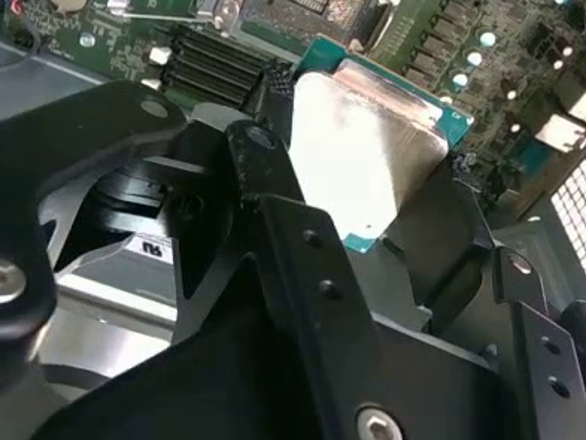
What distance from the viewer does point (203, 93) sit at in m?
0.33

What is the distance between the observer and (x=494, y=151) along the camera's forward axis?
1.137 ft

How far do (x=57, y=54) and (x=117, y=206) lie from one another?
257 mm

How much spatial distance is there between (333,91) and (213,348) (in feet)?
0.27

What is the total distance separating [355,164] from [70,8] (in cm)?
22.6

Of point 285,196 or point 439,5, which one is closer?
point 285,196

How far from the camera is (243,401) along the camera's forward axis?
0.225 feet

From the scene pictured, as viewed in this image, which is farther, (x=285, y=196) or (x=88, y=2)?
(x=88, y=2)

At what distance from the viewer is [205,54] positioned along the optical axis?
31.7 cm

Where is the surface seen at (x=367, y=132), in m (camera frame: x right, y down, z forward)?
(0.018, -0.021, 0.141)

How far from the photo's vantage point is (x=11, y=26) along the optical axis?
1.028 feet

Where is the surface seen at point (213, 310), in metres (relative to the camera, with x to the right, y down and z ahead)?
(-0.013, 0.014, 0.097)

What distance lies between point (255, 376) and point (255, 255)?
2.0 cm

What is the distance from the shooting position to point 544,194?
0.33 m

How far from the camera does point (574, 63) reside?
30.4cm

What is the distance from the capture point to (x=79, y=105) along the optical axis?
94 millimetres

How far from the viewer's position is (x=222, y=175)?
0.348 ft

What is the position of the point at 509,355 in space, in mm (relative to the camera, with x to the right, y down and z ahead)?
(33, 20, 89)

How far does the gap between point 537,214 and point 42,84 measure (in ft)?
0.91

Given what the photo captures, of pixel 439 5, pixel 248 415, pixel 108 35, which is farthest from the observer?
pixel 108 35

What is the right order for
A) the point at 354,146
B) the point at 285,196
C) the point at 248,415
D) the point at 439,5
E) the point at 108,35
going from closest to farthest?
the point at 248,415 → the point at 285,196 → the point at 354,146 → the point at 439,5 → the point at 108,35

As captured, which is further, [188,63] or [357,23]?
[188,63]

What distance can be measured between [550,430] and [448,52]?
0.27m
